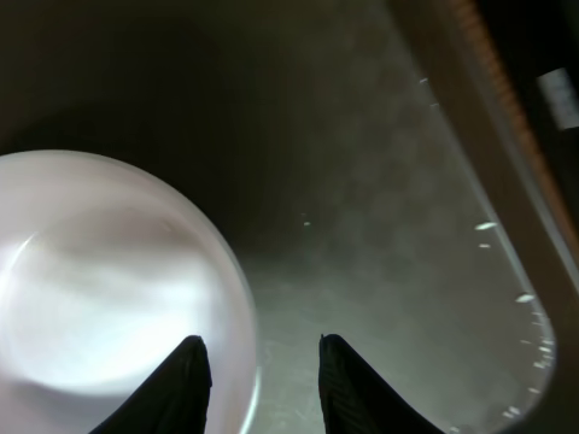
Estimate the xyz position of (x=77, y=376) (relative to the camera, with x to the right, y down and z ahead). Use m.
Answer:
(-0.085, 0.064, 0.150)

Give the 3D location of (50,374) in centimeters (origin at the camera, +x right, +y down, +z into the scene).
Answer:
(-9.6, 6.3, 14.8)

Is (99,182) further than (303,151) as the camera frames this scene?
No

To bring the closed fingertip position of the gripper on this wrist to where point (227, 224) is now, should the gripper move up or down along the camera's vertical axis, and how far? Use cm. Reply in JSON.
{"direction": "up", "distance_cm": 3.1}

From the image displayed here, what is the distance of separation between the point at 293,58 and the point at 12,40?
0.370ft

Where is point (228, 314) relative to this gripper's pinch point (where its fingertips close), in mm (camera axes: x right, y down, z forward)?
(-16, 5, 59)

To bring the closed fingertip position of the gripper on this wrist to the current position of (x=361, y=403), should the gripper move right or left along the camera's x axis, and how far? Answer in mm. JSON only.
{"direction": "right", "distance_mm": 20}

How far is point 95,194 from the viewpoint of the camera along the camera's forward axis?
0.463ft

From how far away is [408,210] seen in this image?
168mm

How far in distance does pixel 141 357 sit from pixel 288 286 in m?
0.066

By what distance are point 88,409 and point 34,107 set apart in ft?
0.404

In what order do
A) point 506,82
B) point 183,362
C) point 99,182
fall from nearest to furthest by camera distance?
point 183,362, point 99,182, point 506,82

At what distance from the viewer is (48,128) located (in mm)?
149

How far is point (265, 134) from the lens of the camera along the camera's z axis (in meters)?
0.160

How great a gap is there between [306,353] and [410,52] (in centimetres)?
13.3

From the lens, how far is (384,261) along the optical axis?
16.8cm

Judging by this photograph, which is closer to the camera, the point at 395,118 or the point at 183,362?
the point at 183,362

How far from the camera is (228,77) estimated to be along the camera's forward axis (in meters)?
0.158

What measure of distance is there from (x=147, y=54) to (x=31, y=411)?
0.149 metres

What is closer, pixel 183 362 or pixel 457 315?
pixel 183 362

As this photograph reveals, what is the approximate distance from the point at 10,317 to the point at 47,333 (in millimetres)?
15

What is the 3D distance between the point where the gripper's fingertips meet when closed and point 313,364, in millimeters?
79

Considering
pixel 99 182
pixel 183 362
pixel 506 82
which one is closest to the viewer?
pixel 183 362

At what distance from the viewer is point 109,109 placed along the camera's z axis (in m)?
0.152

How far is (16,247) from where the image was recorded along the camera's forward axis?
14.1 cm

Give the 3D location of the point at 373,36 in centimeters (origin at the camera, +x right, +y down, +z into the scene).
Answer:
(3.4, -7.4, 16.3)

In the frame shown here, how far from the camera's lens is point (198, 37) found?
0.156m
